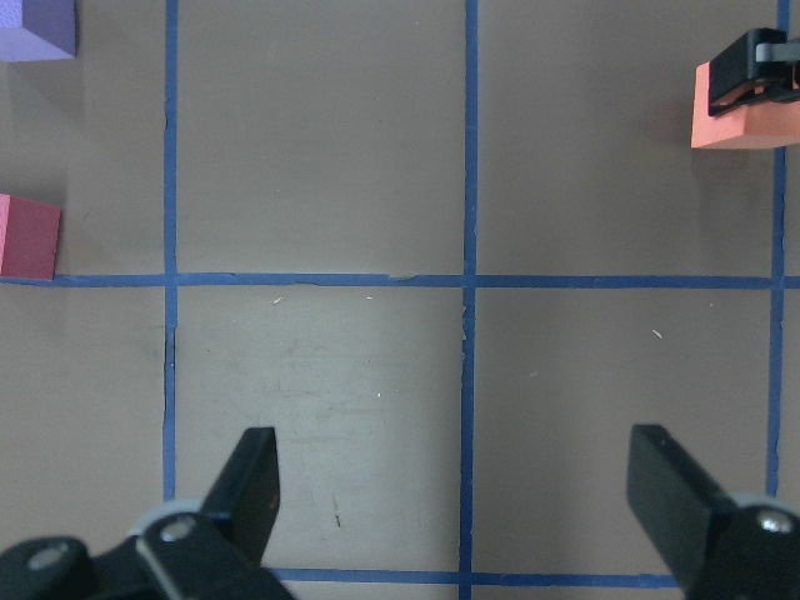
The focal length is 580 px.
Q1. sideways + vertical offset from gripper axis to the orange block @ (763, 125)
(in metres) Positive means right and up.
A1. (+0.216, +0.104)

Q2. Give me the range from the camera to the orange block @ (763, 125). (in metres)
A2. 0.384

